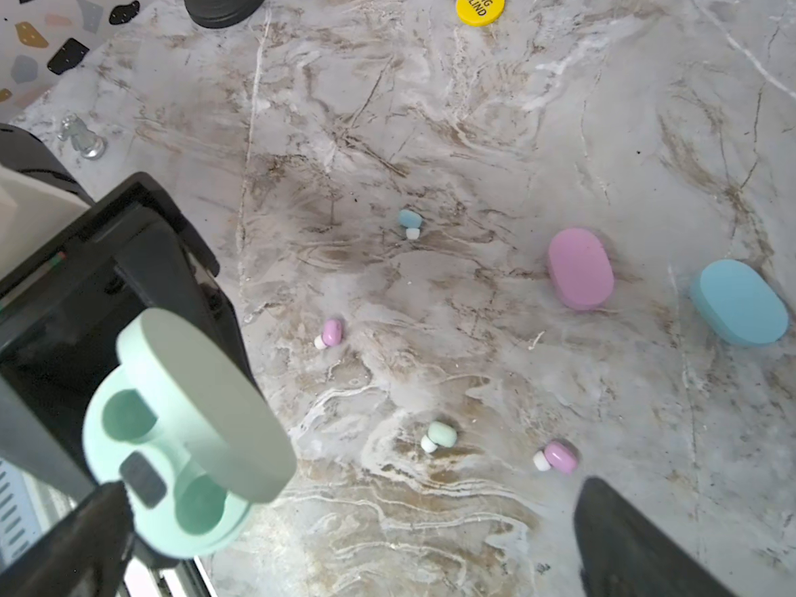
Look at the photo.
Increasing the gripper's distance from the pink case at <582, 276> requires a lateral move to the left.
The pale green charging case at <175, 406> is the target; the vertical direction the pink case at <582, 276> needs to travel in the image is down.
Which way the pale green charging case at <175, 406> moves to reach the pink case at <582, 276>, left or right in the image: right.
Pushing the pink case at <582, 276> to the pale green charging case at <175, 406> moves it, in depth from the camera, closer
